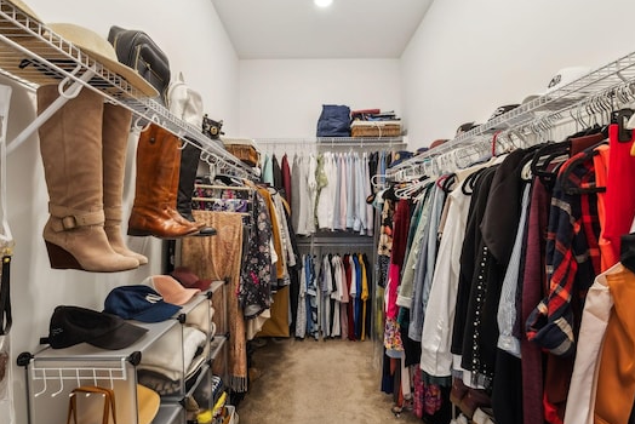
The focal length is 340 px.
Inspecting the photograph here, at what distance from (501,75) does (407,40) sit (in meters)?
1.77

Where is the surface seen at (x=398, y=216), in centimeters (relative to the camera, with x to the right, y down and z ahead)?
(45, 2, 192)

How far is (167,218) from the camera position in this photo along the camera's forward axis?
1203 mm

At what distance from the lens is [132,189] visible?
1.47 meters

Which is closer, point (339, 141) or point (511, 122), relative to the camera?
point (511, 122)

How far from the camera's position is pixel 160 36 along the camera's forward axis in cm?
179

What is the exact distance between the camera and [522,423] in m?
0.92

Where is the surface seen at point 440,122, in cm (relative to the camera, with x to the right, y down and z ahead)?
(95, -69, 267)

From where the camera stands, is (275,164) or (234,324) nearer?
(234,324)

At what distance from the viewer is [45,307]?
992 millimetres

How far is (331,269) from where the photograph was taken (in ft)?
10.8

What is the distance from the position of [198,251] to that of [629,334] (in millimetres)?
1648

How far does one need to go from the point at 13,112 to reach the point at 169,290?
78 cm

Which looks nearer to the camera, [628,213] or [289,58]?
[628,213]

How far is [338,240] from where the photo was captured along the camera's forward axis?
11.7 ft

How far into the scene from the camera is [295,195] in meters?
3.40

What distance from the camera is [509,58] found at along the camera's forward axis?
1.78 m

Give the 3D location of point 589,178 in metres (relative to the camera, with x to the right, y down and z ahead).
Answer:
(0.65, -0.08, 0.83)

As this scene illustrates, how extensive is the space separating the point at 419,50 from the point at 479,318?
2.74m

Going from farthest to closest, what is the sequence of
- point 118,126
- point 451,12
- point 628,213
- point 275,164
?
1. point 275,164
2. point 451,12
3. point 118,126
4. point 628,213

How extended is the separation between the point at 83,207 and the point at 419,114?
2883 mm

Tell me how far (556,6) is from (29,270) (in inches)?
84.6

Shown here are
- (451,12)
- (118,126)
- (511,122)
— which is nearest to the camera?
(118,126)
